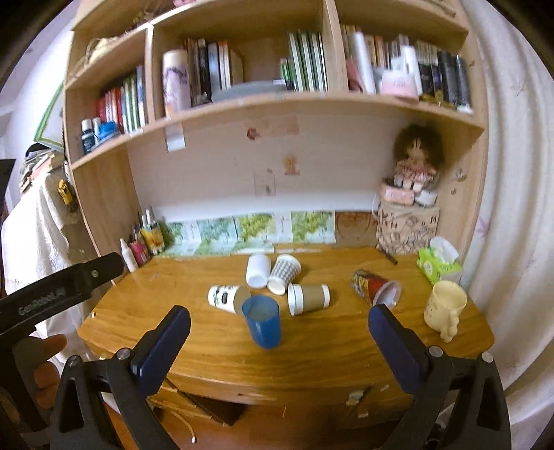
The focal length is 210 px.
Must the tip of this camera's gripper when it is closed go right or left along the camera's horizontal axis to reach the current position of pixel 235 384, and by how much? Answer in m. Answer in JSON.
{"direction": "left", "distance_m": 0.082}

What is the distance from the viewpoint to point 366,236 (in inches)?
29.29

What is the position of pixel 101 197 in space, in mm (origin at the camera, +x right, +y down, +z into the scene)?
(-620, -164, 531)

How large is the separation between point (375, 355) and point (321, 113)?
2.174 ft

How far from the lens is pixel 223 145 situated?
2.088 ft

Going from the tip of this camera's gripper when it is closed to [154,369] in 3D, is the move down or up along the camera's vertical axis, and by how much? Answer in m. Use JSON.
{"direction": "down", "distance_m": 0.018}

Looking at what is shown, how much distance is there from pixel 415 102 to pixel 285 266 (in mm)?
484

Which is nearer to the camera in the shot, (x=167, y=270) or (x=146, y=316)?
(x=146, y=316)

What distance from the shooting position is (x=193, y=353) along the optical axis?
1.261ft

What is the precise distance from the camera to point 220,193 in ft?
2.36

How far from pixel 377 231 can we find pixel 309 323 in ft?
1.49

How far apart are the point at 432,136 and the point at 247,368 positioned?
2.602ft

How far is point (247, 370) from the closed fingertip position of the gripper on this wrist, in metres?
0.31

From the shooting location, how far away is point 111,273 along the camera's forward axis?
4.58 inches

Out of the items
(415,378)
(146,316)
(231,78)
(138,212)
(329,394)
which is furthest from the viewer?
(138,212)

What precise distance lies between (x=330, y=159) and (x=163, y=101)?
517mm

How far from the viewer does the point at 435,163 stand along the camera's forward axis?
1.595 ft

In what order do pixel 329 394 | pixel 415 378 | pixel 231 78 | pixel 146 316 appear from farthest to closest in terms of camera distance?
pixel 146 316
pixel 231 78
pixel 329 394
pixel 415 378

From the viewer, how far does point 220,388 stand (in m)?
0.36

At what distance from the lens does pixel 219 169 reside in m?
0.68

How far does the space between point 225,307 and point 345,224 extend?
1.662 ft

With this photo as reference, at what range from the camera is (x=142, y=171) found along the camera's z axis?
686 mm

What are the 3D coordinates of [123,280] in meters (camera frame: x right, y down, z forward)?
(-0.578, 0.130, 0.623)

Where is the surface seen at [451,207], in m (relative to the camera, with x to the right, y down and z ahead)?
(0.516, -0.111, 0.484)

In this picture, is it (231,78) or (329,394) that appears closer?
(329,394)

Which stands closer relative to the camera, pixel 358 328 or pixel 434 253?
pixel 358 328

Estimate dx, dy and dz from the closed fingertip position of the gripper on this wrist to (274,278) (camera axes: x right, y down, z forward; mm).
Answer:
(-15, 46, 384)
